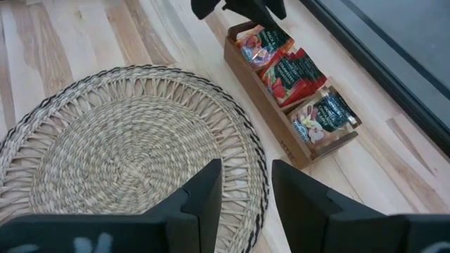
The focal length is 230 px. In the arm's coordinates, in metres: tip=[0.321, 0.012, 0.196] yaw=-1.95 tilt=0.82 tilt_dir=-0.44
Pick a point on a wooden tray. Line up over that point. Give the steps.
Wooden tray: pixel (274, 113)
Going straight down, the gripper lands at: (224, 213)
Gap right in the picture: about 0.070 m
Gap up in the picture: about 0.133 m
Picture right, in the arm's axes = (cos(yaw), sin(yaw)) = (cos(-1.95), sin(-1.95)) = (-0.370, -0.929)
Picture up, in the arm's axes = (-sin(yaw), cos(yaw)) = (0.929, -0.370)
Move = gap right * picture right + gap up * picture up = 0.070 * (-0.370, -0.929) + 0.133 * (0.929, -0.370) = (0.098, -0.114) m
New position = tip + move = (0.321, 0.012) + (0.098, -0.114) = (0.419, -0.102) m
Length of the move = sqrt(0.098^2 + (-0.114)^2) = 0.150 m
Already lined up (within 0.02 m)? 0.150 >= 0.02, so no
